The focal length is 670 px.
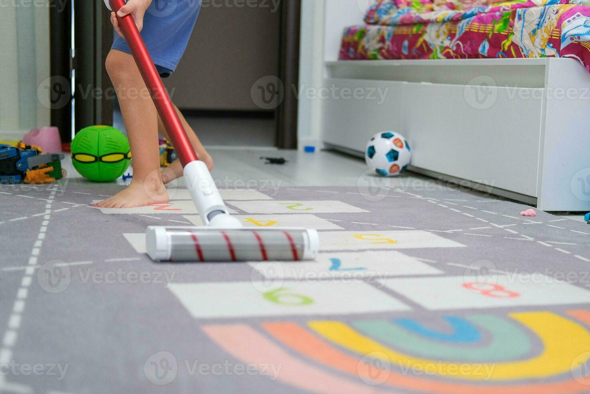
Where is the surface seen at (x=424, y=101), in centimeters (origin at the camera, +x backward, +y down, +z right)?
(-267, -38, 51)

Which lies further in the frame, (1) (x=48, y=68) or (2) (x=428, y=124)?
(1) (x=48, y=68)

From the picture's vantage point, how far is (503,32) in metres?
2.18

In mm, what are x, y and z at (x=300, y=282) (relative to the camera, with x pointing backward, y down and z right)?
(-1122, 142, 8)

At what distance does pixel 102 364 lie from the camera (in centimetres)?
77

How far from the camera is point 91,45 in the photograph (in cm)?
311

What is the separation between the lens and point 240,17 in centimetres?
391

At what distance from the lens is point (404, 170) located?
2842mm

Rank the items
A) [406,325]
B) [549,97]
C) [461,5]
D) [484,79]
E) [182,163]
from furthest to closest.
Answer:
[461,5], [484,79], [549,97], [182,163], [406,325]

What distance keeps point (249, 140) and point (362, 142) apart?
0.88 metres

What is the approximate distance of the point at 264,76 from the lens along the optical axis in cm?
399

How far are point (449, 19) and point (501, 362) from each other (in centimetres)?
192

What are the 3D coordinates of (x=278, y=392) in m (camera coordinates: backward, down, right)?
(-0.73, 0.21, -0.02)

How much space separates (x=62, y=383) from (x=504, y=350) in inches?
21.5

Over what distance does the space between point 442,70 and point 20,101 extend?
212cm

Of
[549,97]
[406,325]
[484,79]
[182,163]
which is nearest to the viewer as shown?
[406,325]

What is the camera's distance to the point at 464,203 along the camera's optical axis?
2076 mm

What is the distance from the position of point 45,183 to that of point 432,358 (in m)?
1.70

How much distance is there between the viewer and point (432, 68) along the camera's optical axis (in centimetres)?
269

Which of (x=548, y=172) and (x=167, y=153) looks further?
(x=167, y=153)

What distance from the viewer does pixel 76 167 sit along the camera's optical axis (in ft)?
7.36

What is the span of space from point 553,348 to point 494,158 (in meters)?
1.37

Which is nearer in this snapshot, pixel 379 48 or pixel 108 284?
pixel 108 284
